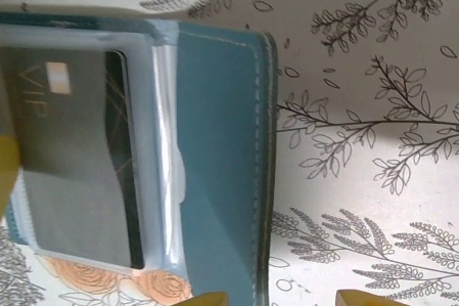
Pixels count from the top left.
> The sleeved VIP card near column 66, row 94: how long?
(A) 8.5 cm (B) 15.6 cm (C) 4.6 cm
A
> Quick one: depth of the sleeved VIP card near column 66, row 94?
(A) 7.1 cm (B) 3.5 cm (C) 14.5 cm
C
